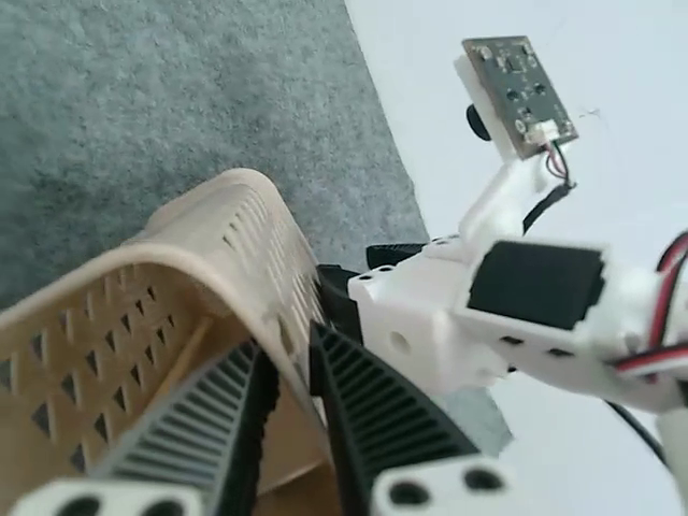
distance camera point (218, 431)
8.8 cm

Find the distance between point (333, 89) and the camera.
59.4 cm

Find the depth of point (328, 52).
59.7 cm

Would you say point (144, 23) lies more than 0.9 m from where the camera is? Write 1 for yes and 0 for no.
0

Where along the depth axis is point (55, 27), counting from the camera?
35.1 cm

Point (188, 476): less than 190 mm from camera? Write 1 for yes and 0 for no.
1

